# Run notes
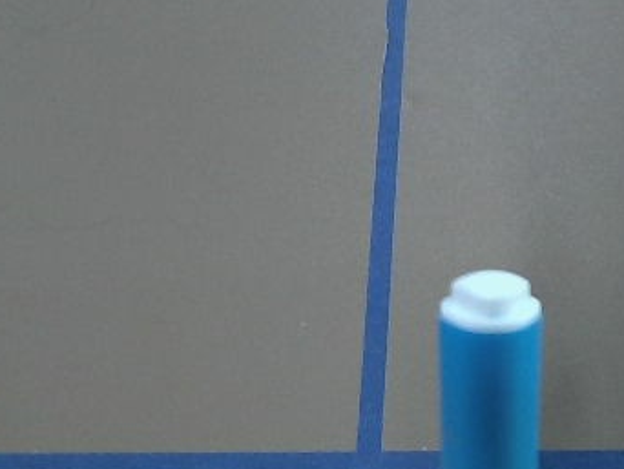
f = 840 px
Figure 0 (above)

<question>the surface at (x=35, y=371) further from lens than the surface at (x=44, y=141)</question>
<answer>No.</answer>
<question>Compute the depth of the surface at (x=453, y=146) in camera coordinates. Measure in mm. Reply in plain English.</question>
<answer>The surface at (x=453, y=146) appears at a camera distance of 379 millimetres.</answer>
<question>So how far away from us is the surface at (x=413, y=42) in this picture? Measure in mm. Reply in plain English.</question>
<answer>The surface at (x=413, y=42) is at a depth of 414 millimetres.</answer>
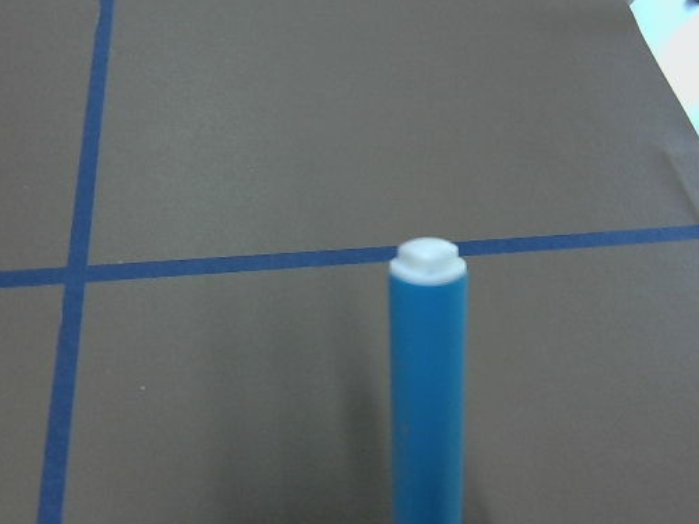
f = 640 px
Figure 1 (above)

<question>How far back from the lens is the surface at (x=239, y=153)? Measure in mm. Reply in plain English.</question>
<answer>The z-distance from the camera to the surface at (x=239, y=153) is 392 millimetres.</answer>
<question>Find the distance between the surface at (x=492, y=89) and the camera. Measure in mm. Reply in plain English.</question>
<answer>The depth at the surface at (x=492, y=89) is 445 millimetres.</answer>
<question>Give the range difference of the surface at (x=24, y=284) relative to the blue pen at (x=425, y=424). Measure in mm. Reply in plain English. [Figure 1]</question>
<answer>Behind the blue pen at (x=425, y=424), at a greater camera distance, sits the surface at (x=24, y=284), by 161 millimetres.</answer>
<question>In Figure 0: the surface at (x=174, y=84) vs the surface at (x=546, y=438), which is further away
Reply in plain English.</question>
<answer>For the surface at (x=174, y=84) versus the surface at (x=546, y=438), the deeper object is the surface at (x=174, y=84).</answer>
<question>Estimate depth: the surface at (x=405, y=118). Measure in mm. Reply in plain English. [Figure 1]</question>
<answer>From the lens, the surface at (x=405, y=118) is about 421 millimetres away.</answer>
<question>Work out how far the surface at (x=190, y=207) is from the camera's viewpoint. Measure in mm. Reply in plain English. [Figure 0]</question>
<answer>The camera's distance to the surface at (x=190, y=207) comes out to 403 millimetres.</answer>
